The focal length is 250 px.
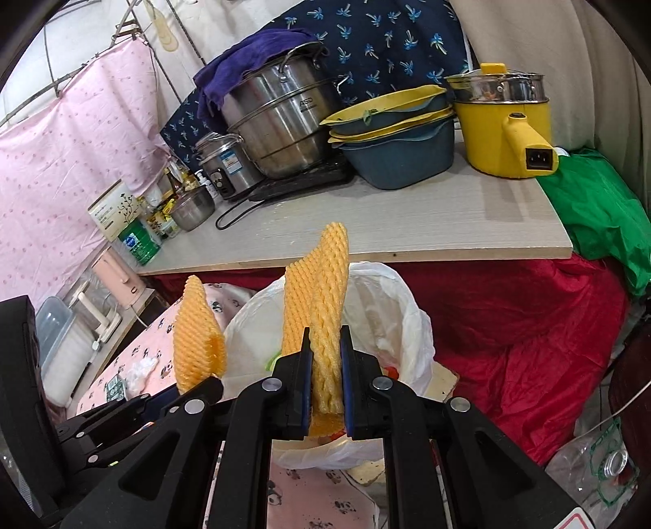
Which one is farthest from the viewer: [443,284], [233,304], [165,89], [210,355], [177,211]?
[165,89]

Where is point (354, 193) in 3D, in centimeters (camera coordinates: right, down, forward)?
(4.9, -14.8, 44.9)

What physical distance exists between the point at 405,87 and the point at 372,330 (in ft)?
2.108

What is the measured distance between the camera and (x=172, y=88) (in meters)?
0.869

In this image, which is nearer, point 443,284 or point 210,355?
point 210,355

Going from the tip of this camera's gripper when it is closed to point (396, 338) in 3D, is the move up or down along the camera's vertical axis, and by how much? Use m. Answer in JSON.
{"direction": "down", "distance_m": 0.045}

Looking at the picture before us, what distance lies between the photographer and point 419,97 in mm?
383

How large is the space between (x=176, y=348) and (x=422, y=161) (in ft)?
1.298

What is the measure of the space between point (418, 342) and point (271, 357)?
24.5cm

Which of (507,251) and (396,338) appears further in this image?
(396,338)

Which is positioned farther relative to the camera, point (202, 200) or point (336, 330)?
point (202, 200)

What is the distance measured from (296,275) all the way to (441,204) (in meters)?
0.243

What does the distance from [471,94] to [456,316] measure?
411mm

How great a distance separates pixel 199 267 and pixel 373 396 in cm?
55.0

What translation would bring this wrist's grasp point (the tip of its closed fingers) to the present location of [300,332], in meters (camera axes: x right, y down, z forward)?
(-0.016, -0.003, 0.013)

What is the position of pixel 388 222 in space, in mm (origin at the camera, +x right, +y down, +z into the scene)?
(83, -69, 332)

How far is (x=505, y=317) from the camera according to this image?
1.312 feet

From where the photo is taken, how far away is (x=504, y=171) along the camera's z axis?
28.5cm

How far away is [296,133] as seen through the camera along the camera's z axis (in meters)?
0.471

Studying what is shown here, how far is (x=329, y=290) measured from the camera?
0.414ft

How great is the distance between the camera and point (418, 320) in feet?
0.689

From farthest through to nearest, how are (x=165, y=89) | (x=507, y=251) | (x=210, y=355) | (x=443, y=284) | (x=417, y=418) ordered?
(x=165, y=89) → (x=443, y=284) → (x=507, y=251) → (x=210, y=355) → (x=417, y=418)

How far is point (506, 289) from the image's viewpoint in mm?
357

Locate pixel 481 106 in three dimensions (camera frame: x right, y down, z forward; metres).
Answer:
(0.212, -0.230, 0.240)

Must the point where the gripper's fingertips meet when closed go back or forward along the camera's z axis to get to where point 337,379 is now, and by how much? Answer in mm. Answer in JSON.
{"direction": "back", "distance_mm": 35}

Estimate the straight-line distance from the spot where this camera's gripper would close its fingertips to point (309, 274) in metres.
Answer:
0.058

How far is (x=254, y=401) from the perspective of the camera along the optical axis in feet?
0.217
